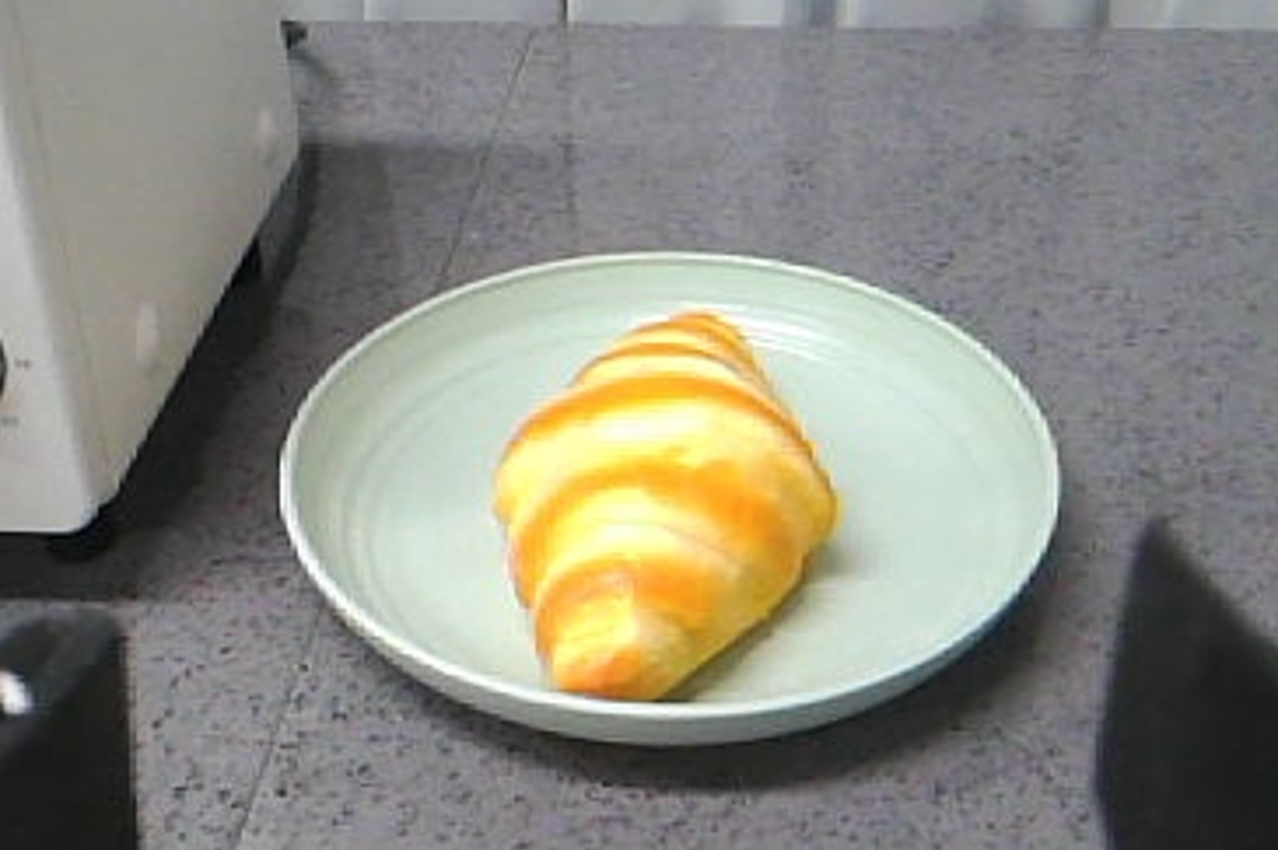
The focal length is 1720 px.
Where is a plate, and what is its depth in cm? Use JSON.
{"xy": [929, 438], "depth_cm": 46.4}
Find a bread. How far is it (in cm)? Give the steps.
Pixel: (660, 494)
Edge pixels: (525, 604), (785, 409)
Size in pixels = √((785 − 525)² + (604 − 409)²) = 325 px
True size ≈ 7.7 cm
Depth = focal length × true size ÷ size in pixels = 1720 × 7.7 ÷ 325 = 40.8 cm
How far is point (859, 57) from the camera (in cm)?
72.2
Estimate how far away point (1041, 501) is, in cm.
41.7
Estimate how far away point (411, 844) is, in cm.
36.5
